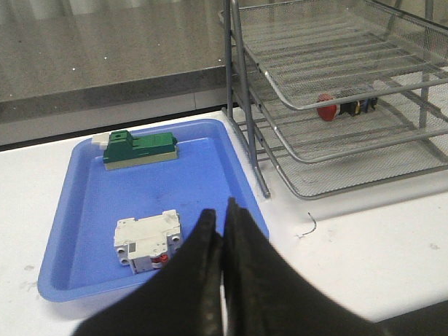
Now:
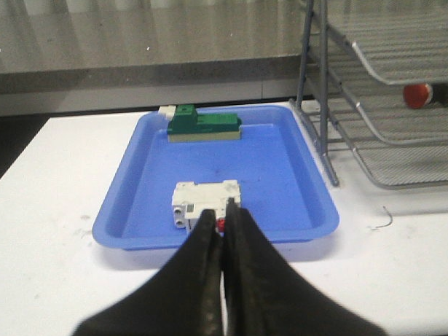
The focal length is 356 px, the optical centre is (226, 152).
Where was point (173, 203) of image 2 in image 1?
[116, 244]
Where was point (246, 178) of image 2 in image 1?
[186, 201]
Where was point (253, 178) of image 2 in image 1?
[192, 200]
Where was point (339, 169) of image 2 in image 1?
[270, 179]
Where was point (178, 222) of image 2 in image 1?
[124, 261]
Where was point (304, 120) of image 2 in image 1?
[235, 130]
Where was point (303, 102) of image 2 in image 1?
[234, 110]
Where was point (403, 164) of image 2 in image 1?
[325, 167]
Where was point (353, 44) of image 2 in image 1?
[266, 73]
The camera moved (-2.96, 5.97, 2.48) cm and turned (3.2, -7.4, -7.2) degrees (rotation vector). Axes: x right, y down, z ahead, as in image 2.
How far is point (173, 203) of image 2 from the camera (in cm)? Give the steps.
In image 1: (116, 244)
Lens distortion: small
With the camera's turn undone = (116, 244) rotated by (-3.2, 7.4, 7.2) degrees = (152, 251)
Parallax in y = 251 − 203 = 48 px
Pixels from centre = 251 − 152 = 99 px
Depth = (focal length × move down − pixels from centre × move ahead) / parallax = (356 × 5.97 − 99 × 2.48) / 48 = (2125.32 − 245.52) / 48 = 1879.8 / 48 = 39.2 cm
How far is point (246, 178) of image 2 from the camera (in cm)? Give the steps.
In image 1: (186, 201)
Lens distortion: small
With the camera's turn undone = (186, 201) rotated by (-3.2, 7.4, 7.2) degrees = (225, 218)
Parallax in y = 218 − 178 = 40 px
Pixels from centre = 218 − 152 = 66 px
Depth = (focal length × move down − pixels from centre × move ahead) / parallax = (356 × 5.97 − 66 × 2.48) / 40 = (2125.32 − 163.68) / 40 = 1961.64 / 40 = 49.0 cm
